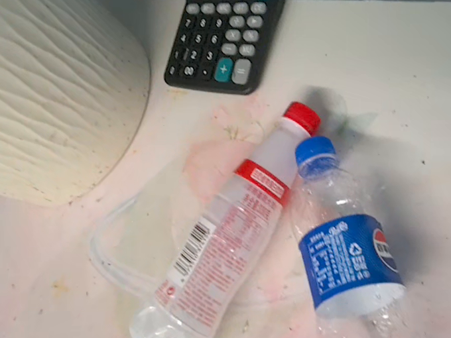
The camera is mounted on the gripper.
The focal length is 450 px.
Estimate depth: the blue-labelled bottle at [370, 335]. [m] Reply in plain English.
The blue-labelled bottle at [370, 335] has a depth from the camera of 0.245 metres.
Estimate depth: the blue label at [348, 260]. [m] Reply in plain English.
The blue label at [348, 260] has a depth from the camera of 0.267 metres.
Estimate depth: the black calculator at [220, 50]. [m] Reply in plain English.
The black calculator at [220, 50] has a depth from the camera of 0.451 metres.
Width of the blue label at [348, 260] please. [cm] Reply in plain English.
The blue label at [348, 260] is roughly 5.2 centimetres across.
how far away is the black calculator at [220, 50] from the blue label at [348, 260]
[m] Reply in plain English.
From the blue label at [348, 260] to the black calculator at [220, 50] it is 0.247 metres.
